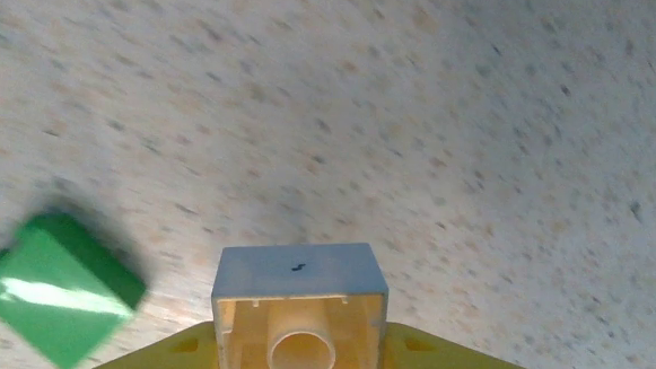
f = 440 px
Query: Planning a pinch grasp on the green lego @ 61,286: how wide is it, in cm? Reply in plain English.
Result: From the image, the width of the green lego @ 61,286 is estimated at 3.9 centimetres.
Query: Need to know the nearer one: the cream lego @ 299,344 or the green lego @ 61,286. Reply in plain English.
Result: Out of the cream lego @ 299,344 and the green lego @ 61,286, closest to the camera is the cream lego.
